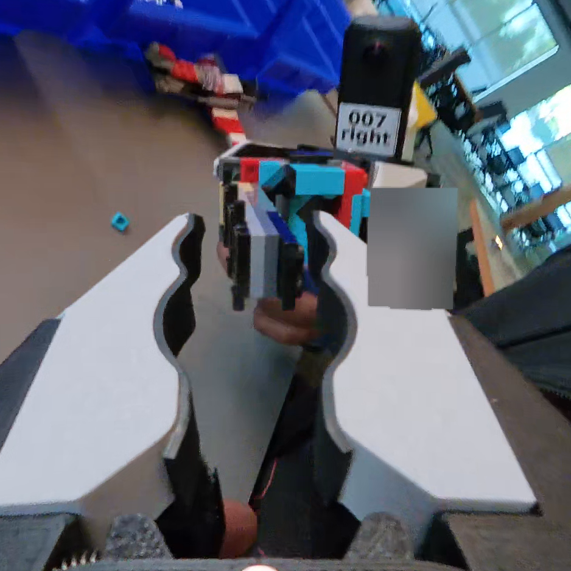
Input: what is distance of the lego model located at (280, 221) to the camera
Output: 121 millimeters.
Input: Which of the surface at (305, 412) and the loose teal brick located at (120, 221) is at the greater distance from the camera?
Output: The surface at (305, 412).
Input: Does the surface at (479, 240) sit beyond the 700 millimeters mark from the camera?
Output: yes
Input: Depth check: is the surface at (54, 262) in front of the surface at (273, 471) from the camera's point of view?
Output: yes
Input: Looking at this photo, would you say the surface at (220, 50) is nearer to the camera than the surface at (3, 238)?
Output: no
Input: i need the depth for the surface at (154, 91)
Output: That's 373 millimeters.
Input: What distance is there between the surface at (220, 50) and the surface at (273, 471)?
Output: Approximately 351 millimeters.
